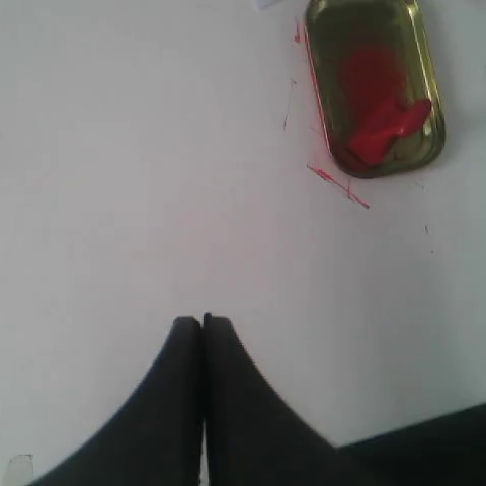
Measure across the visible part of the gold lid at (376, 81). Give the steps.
Actual size ≈ 8.5 cm
Edge pixels: (316, 95), (433, 69)
Apparent size = √((433 - 316)² + (95 - 69)²) = 120 px
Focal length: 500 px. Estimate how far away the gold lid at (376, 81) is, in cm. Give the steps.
Depth = focal length · actual size / apparent size = 500 · 8.5 / 120 = 35.4 cm
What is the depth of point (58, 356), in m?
0.298
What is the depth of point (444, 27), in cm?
35.2
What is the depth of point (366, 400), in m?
0.322
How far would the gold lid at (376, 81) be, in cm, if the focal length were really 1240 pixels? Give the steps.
Depth = focal length · actual size / apparent size = 1240 · 8.5 / 120 = 87.8 cm
